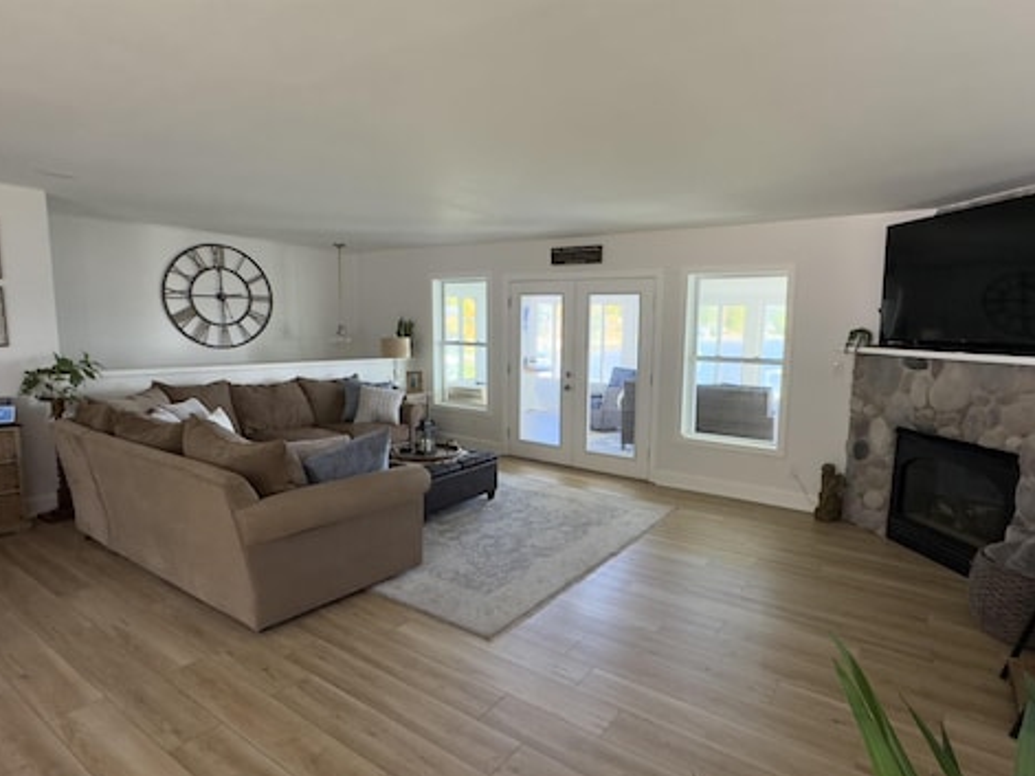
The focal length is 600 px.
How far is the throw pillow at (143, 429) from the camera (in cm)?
324.1
